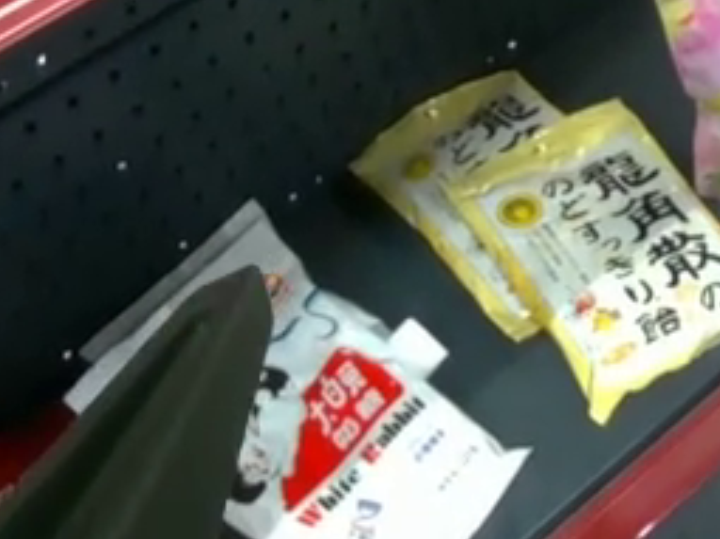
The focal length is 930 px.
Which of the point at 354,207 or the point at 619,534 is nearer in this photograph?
the point at 619,534

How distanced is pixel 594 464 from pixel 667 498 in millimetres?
55

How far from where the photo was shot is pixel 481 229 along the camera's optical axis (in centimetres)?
55.9

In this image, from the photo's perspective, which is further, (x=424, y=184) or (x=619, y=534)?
(x=424, y=184)

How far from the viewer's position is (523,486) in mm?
480

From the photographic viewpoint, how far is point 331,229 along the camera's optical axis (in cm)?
62.4

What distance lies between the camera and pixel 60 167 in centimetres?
54.2

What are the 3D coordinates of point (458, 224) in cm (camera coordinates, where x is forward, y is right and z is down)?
(57.7, 6.2, -2.7)

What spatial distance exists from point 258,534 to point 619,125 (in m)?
0.331

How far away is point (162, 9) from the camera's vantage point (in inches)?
20.55

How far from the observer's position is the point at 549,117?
61.0cm

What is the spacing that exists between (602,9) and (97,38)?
0.351 meters

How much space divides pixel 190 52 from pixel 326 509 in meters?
0.257

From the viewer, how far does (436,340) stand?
1.808ft

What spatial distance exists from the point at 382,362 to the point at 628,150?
210mm

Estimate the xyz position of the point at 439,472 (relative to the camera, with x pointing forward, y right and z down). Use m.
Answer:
(0.479, 0.042, 0.106)

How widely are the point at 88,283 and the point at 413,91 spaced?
0.234 metres

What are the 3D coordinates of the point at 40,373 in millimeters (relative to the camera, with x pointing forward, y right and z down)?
(601, -184, 65)

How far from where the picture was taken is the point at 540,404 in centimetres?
50.5

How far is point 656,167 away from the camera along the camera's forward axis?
0.556m

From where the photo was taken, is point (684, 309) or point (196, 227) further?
point (196, 227)
